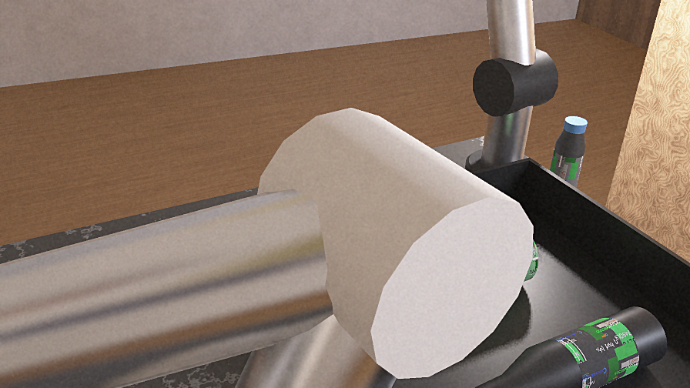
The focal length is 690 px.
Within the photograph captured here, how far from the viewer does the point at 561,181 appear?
915 millimetres

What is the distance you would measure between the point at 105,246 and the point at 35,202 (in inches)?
79.25

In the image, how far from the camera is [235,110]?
281.4 cm

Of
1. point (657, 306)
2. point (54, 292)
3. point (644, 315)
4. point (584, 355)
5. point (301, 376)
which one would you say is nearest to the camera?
point (54, 292)

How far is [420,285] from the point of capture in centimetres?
32.2

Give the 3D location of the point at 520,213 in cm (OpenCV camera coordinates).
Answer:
(8.7, 1.0, 34.3)

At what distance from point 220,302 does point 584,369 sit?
0.443m

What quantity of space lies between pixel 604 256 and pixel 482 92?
27.5cm

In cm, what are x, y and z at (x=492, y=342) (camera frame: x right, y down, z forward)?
(16.1, 16.2, 75.4)

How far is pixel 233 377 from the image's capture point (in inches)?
27.63

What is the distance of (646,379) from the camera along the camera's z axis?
71.4 cm

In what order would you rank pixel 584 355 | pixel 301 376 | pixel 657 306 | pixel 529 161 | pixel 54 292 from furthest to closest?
pixel 529 161 > pixel 657 306 > pixel 584 355 > pixel 301 376 > pixel 54 292

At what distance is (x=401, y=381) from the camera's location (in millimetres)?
701

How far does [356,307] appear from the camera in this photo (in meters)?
0.324

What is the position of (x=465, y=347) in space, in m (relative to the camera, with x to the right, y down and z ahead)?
(0.065, 0.083, 0.372)

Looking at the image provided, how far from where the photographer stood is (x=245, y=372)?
1.302 ft

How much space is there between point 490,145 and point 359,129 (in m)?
0.658

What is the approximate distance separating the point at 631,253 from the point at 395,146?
577 mm

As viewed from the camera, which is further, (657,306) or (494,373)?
(657,306)

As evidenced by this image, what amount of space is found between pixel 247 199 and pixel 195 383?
1.262 ft

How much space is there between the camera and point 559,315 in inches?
31.30

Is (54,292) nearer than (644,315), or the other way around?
(54,292)

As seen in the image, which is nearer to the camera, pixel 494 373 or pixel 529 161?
pixel 494 373
